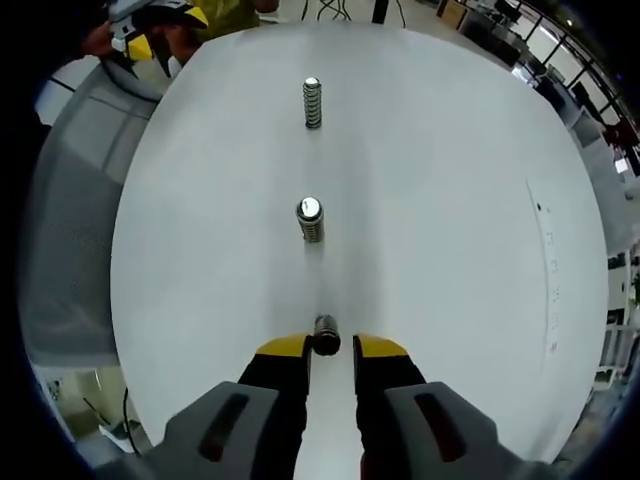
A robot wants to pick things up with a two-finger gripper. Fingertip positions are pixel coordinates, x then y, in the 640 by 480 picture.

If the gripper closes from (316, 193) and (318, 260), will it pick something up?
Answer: Yes

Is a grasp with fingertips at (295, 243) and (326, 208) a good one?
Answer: Yes

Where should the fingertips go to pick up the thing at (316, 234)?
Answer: [[310, 264], [312, 190]]

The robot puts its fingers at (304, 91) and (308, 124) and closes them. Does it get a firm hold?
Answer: Yes

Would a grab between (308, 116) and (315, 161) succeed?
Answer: No

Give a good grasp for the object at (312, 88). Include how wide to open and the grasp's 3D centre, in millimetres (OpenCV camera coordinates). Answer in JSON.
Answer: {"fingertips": [[291, 123], [332, 92]], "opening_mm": 58, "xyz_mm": [-15, -128, 166]}

